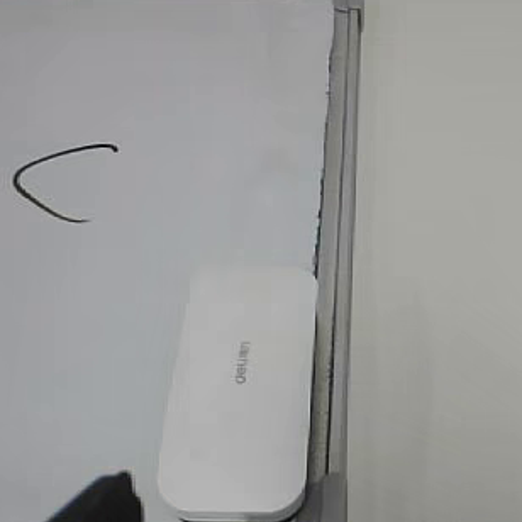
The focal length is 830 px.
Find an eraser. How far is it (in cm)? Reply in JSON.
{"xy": [243, 394], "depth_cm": 35.9}
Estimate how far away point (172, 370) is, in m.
0.399
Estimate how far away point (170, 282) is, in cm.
43.1
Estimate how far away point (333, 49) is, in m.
0.556
